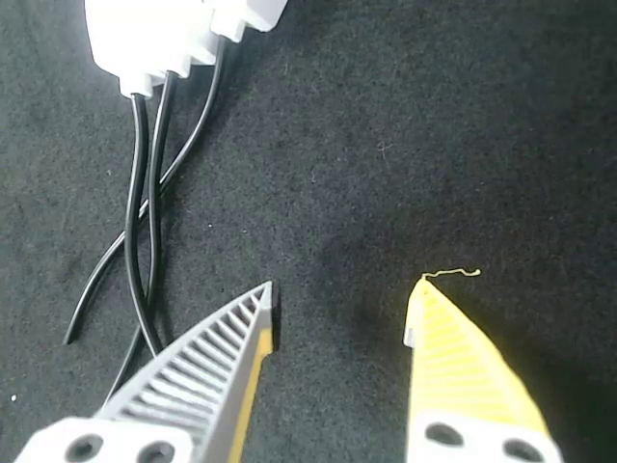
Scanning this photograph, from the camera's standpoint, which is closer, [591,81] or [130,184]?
[591,81]

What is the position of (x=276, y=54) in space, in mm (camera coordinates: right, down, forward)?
(-8, -63, 161)

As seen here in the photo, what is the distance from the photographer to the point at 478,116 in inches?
5.35

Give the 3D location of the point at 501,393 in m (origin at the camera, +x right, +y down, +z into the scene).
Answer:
(0.037, 0.030, 0.080)

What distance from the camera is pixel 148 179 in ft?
0.543

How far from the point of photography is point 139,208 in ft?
0.548

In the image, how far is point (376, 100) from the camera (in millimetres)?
147

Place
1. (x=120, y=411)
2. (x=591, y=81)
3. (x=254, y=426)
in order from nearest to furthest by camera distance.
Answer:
(x=120, y=411) → (x=591, y=81) → (x=254, y=426)

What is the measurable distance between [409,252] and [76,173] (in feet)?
0.465

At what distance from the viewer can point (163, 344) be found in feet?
0.542

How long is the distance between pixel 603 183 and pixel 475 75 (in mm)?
48

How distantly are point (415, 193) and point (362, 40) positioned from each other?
56mm

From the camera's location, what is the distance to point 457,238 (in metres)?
0.135

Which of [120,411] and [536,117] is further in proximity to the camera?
[536,117]

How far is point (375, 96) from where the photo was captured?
0.483 feet

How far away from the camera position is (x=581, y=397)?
0.120 m

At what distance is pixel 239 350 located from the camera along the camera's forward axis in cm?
9.6

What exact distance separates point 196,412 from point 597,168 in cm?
12.3

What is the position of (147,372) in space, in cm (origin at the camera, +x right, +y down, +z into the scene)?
(-3.0, 2.9, 8.8)

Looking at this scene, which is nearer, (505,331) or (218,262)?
(505,331)

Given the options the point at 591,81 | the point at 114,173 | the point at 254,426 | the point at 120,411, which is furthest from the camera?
the point at 114,173

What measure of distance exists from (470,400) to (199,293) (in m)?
0.106

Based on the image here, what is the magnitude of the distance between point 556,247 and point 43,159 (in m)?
0.202
